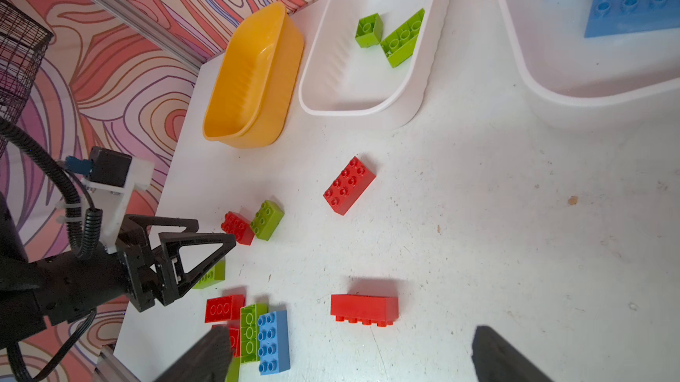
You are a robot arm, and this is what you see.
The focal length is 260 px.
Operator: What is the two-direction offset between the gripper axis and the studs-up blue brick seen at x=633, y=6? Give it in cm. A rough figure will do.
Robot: right by 23 and up by 12
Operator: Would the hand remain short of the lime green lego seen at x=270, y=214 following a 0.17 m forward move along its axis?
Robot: Yep.
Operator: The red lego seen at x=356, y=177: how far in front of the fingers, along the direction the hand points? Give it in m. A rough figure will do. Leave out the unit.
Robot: 0.23
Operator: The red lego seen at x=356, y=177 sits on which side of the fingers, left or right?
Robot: right
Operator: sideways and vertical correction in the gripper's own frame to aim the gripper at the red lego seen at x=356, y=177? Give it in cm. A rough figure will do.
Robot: right by 1 and down by 4
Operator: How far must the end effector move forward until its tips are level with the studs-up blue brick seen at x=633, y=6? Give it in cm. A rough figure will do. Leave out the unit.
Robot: 18
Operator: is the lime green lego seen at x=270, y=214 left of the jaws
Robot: Yep.
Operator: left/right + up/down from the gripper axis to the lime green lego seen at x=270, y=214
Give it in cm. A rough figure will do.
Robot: left by 11 and down by 11
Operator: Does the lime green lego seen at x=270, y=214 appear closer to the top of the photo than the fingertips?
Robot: Yep.
